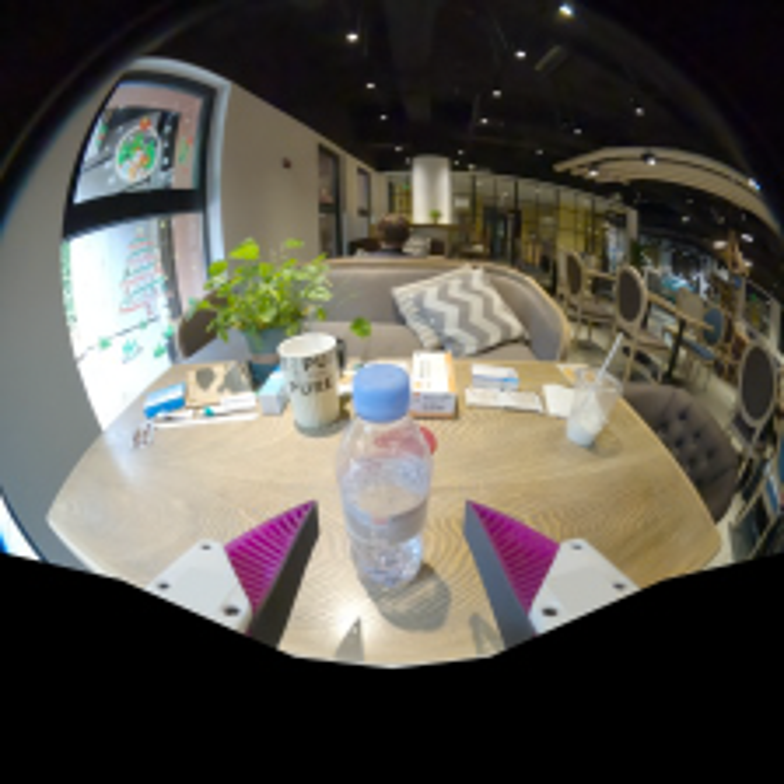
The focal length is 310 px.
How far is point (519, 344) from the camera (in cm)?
131.7
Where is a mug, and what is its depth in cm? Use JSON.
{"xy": [313, 376], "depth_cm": 42.8}
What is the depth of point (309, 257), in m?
3.049
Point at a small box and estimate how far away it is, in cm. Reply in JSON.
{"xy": [432, 379], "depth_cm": 51.2}
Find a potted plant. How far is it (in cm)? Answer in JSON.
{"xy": [260, 292], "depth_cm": 53.6}
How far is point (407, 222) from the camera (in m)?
1.640
